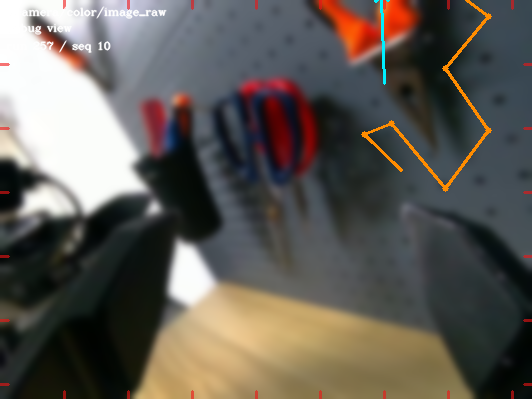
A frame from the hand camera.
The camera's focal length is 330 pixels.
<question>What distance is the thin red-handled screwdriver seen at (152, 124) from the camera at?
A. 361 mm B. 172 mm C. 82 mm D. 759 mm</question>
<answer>A. 361 mm</answer>
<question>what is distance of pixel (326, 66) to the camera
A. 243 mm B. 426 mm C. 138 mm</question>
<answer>A. 243 mm</answer>
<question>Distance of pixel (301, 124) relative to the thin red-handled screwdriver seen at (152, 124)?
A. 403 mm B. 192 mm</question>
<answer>B. 192 mm</answer>
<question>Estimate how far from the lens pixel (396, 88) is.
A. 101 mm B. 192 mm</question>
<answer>B. 192 mm</answer>
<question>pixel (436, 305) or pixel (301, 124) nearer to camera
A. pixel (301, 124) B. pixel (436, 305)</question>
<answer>B. pixel (436, 305)</answer>
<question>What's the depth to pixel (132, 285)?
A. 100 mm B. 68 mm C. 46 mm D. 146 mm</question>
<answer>B. 68 mm</answer>
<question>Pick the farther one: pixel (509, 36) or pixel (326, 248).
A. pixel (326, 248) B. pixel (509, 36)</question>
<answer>A. pixel (326, 248)</answer>
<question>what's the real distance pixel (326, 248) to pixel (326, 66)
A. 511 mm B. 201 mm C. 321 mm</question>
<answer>B. 201 mm</answer>
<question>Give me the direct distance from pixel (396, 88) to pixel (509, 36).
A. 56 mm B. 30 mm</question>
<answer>A. 56 mm</answer>
